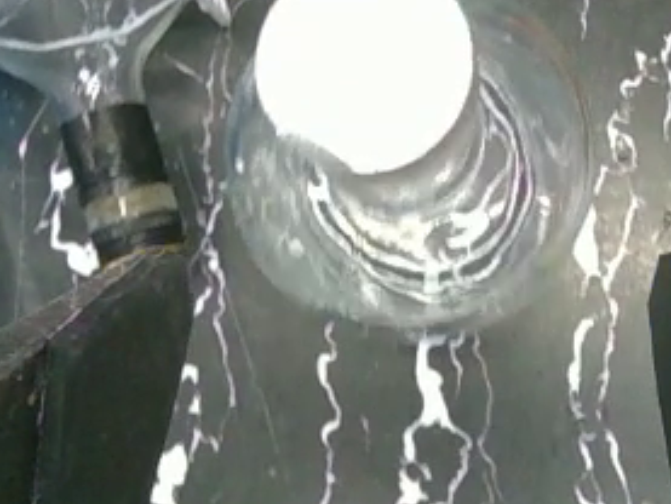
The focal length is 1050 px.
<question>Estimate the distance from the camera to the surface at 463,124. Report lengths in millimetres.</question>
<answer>About 161 millimetres.</answer>
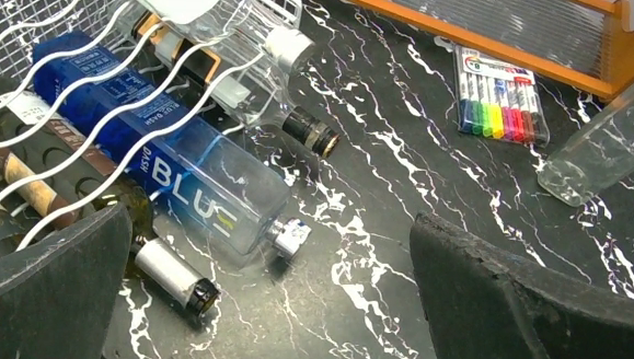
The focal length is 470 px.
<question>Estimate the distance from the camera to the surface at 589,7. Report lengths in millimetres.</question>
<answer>About 712 millimetres.</answer>
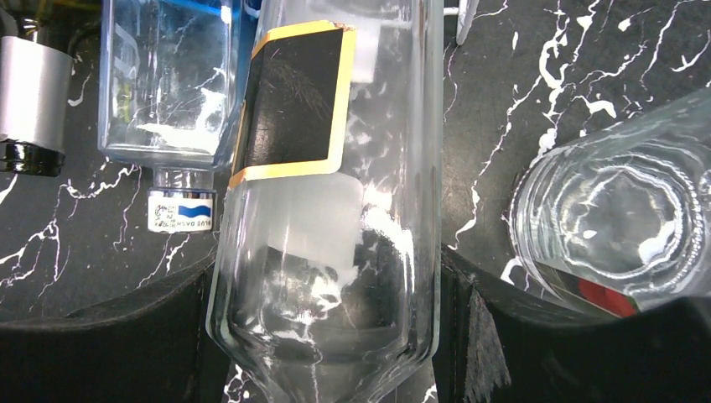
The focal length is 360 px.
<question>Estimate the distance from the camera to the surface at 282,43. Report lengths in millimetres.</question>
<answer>About 112 millimetres.</answer>
